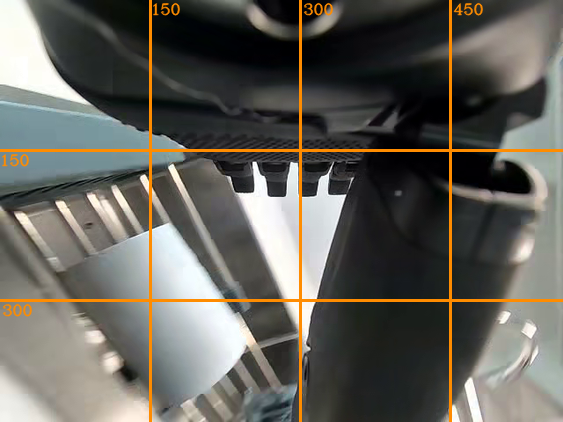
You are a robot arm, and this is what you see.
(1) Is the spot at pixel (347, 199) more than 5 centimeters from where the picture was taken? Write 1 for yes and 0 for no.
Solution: 1
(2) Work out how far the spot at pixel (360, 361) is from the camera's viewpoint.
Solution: Approximately 6.1 centimeters.
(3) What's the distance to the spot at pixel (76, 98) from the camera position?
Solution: It's about 14.4 centimeters away.
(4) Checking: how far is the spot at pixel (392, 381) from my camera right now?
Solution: About 5.8 centimeters from the camera.
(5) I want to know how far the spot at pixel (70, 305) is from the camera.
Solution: Estimated at 15.6 centimeters.
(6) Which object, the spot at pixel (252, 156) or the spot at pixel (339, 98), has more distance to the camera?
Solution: The spot at pixel (252, 156), I'd say.
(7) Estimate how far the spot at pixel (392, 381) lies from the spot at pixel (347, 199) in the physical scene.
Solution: Estimated: 4.2 centimeters.
